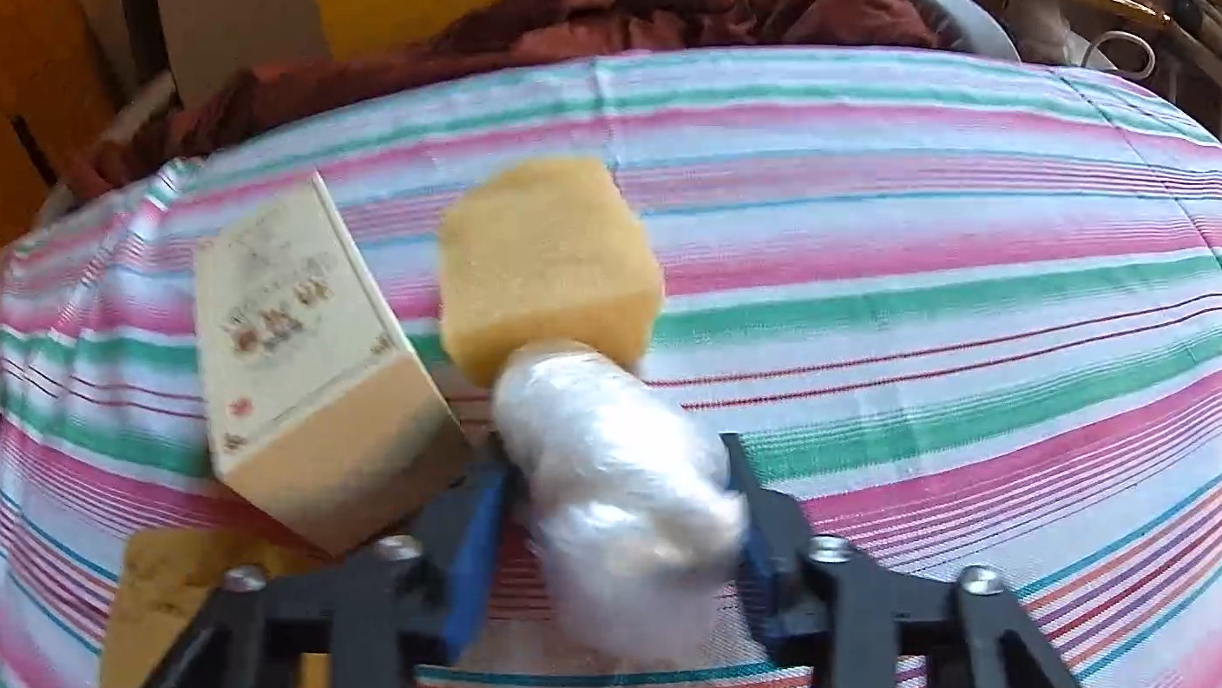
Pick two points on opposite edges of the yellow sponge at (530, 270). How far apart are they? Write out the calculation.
True size ≈ 5.5 cm
Opposite edges: (438, 282), (654, 255)
Apparent size = √((654 - 438)² + (282 - 255)²) = 218 px
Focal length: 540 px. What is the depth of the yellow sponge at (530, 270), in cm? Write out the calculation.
Depth = focal length × true size / apparent size = 540 × 5.5 / 218 = 13.6 cm
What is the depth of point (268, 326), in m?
0.11
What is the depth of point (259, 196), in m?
0.24
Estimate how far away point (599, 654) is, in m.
0.10
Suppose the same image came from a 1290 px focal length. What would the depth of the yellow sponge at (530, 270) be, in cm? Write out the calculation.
Depth = focal length × true size / apparent size = 1290 × 5.5 / 218 = 32.5 cm
